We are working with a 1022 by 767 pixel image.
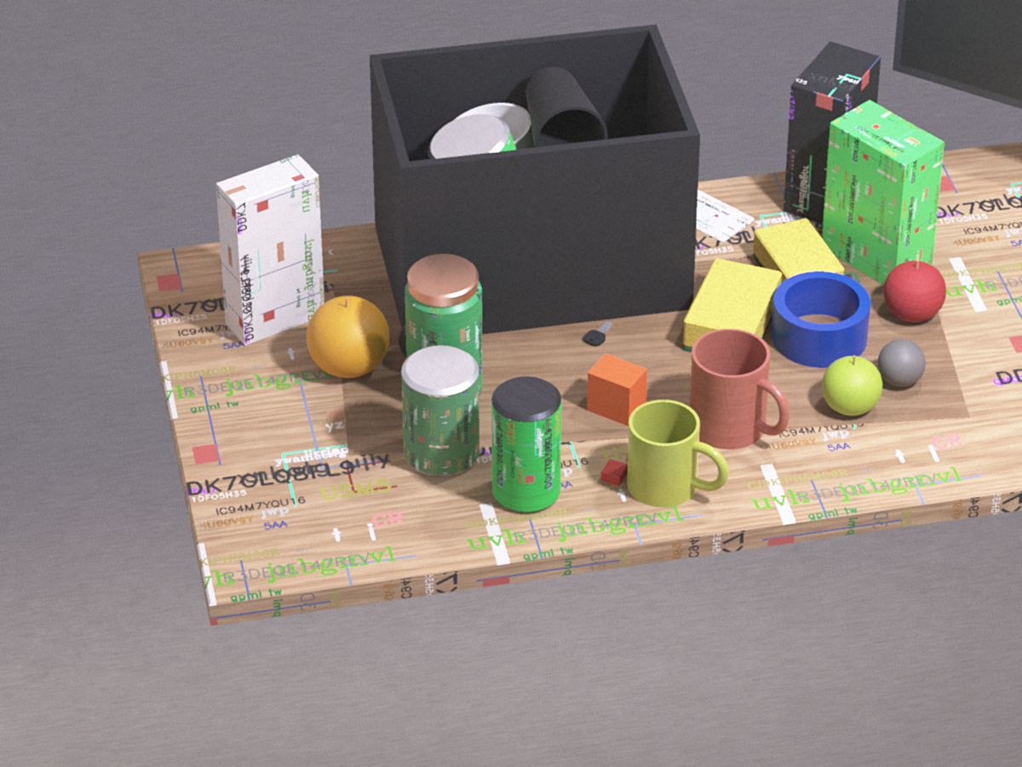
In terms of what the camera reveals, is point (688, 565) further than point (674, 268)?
Yes

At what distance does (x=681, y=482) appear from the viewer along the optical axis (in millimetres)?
3294

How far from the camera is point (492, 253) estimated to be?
3449mm

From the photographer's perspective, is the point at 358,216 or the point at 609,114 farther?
the point at 358,216

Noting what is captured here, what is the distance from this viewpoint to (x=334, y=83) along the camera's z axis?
5.30 metres

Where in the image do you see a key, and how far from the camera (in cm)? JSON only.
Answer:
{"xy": [597, 335], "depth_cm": 350.5}

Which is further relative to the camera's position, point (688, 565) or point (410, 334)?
point (688, 565)

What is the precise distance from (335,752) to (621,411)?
964 millimetres

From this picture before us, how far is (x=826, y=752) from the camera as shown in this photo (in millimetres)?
4196

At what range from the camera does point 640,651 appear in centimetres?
433.3

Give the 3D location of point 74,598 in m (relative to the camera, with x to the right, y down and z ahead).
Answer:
(-0.559, 0.276, 4.409)

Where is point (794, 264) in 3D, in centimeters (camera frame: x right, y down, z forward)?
(29.2, -12.2, 354.4)

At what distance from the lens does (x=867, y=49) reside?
17.622 feet

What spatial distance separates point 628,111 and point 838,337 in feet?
1.16

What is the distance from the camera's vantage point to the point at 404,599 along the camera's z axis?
4.41 metres

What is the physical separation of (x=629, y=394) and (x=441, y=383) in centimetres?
20.6

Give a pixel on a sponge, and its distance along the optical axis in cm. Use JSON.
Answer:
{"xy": [732, 301], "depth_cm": 349.0}

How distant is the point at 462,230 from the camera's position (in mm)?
3423

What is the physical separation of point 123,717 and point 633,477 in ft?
3.80
